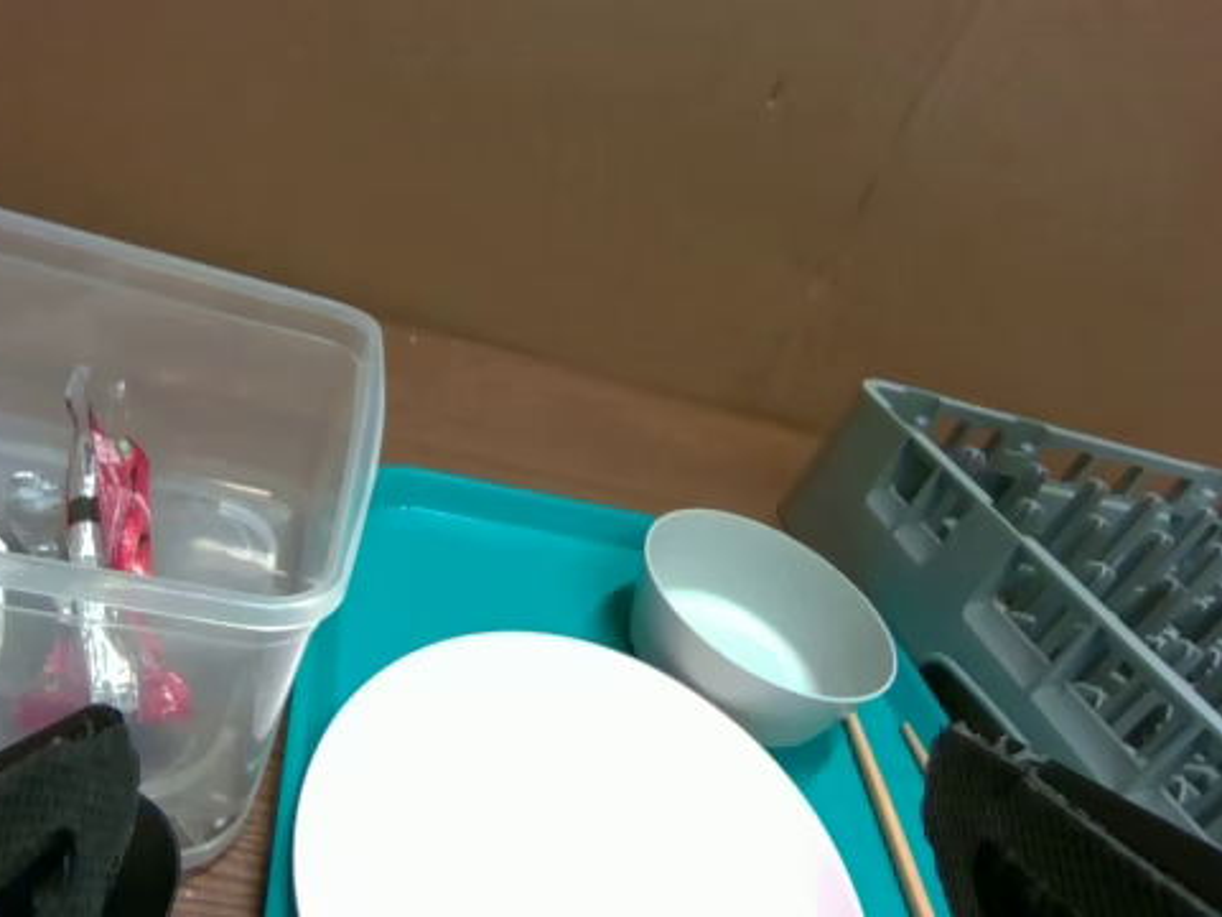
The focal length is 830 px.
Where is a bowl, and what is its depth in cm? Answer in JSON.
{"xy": [754, 622], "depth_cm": 41.2}
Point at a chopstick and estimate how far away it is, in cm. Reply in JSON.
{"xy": [907, 874], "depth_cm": 31.4}
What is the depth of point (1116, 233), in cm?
62.4
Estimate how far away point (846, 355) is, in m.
0.658
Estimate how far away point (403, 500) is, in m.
0.409
